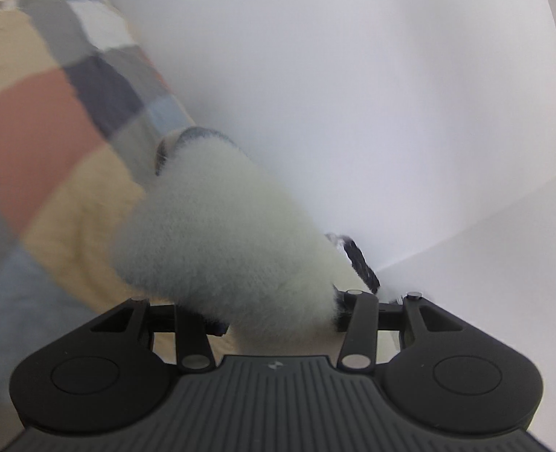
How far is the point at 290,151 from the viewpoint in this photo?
1037 mm

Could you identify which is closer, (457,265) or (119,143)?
(119,143)

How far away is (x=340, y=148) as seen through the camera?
1.020 m

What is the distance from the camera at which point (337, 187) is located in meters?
1.123

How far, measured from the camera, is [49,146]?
237mm

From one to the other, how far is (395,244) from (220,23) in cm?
126.1

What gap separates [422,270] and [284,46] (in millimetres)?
1350

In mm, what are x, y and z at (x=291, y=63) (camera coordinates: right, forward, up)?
(48, 834, 565)

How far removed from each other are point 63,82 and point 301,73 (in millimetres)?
784

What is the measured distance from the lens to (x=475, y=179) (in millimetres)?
1054

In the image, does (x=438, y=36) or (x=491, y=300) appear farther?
(x=491, y=300)

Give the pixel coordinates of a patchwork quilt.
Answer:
[41, 142]

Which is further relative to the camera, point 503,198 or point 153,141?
point 503,198

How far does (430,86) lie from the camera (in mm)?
832

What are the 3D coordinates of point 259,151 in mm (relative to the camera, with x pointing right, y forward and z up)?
(-72, 1040, 292)

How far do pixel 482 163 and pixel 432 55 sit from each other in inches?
22.46

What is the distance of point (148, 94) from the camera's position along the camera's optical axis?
1.539ft

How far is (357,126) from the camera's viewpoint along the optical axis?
0.962 metres
